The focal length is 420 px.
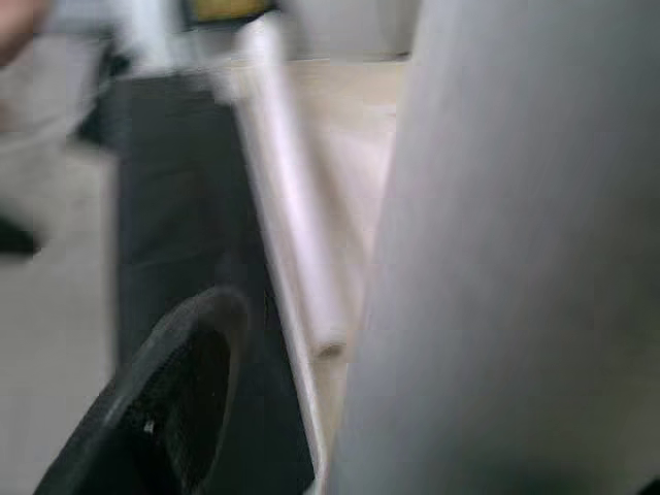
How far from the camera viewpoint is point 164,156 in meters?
0.360

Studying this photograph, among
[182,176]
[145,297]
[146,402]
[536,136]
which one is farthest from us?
[182,176]

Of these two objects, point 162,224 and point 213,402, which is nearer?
point 213,402

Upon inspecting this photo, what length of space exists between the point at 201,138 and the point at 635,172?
15.34 inches

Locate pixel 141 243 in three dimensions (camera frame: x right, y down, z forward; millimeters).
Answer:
(-125, 1, 274)

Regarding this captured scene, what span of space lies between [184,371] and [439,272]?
46 millimetres

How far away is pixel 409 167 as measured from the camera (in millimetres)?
57

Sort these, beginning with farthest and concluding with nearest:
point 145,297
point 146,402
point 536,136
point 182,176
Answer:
point 182,176, point 145,297, point 146,402, point 536,136

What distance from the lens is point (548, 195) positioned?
0.044m

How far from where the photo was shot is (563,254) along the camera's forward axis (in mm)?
46

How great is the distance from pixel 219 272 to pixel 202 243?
3.0 centimetres

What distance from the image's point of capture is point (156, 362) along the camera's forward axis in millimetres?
69

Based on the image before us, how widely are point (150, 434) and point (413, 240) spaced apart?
48mm

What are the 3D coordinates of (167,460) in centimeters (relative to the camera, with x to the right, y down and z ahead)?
(-2.5, 3.3, 6.2)

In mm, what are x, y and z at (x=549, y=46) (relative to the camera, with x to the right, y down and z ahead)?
(20, -18, 37)

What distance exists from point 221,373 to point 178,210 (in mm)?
245

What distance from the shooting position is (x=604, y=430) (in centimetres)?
5.7

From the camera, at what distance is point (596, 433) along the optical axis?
0.057m

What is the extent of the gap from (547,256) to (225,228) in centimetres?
26.2

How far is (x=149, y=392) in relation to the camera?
65 mm

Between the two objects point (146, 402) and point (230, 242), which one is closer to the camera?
point (146, 402)

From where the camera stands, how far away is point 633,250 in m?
0.044
